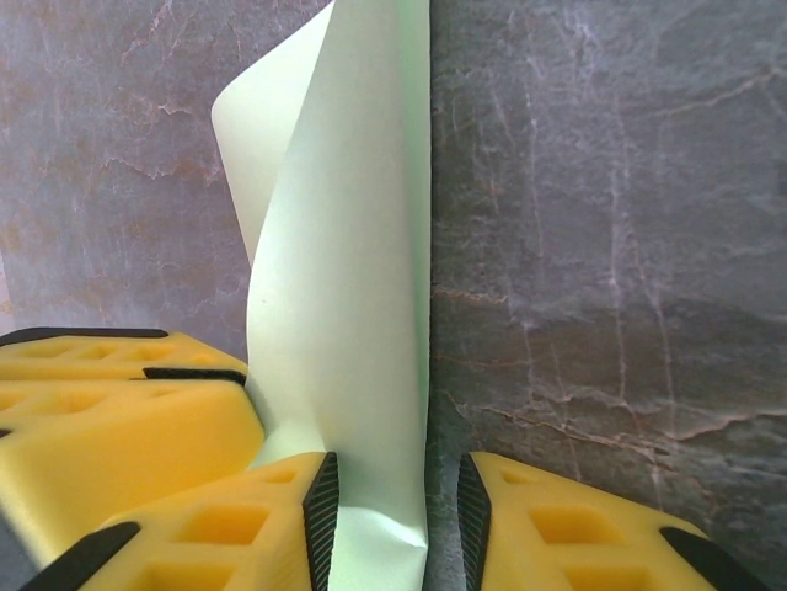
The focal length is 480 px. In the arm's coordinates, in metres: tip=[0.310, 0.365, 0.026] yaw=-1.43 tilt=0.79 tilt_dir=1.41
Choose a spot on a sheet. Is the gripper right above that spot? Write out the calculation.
Sheet: at (351, 309)
Spot straight below the gripper: (414, 463)
Offset right in the image ≈ -0.010 m
Offset up in the image ≈ 0.032 m
Image right, in the arm's axes = (cos(yaw), sin(yaw)) = (cos(-1.43), sin(-1.43)) = (0.140, -0.990)
Image up, in the arm's axes = (-sin(yaw), cos(yaw)) = (0.990, 0.140)
Move = offset right × image right + offset up × image up = -0.010 × (0.140, -0.990) + 0.032 × (0.990, 0.140) = (0.030, 0.014) m
Target = tip + move = (0.310, 0.365) + (0.030, 0.014) = (0.340, 0.379) m
Distance to move = √(0.030² + 0.014²) = 0.033 m
Lined up (within 0.02 m)? 0.033 ≥ 0.02, so no
